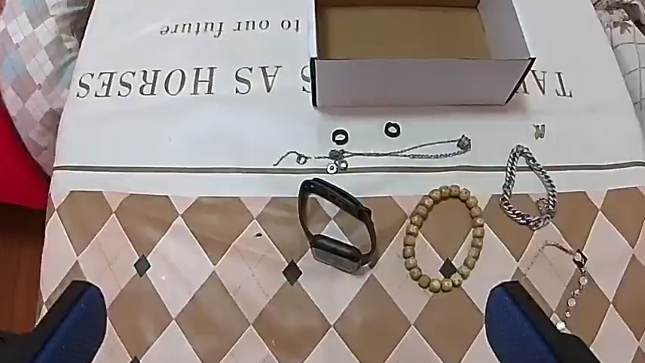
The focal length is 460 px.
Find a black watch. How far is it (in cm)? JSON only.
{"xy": [329, 251], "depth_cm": 32.1}
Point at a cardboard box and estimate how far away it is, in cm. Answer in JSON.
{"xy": [409, 30], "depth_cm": 43.1}
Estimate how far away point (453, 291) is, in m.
0.331
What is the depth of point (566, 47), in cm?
41.9
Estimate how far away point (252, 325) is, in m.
0.330
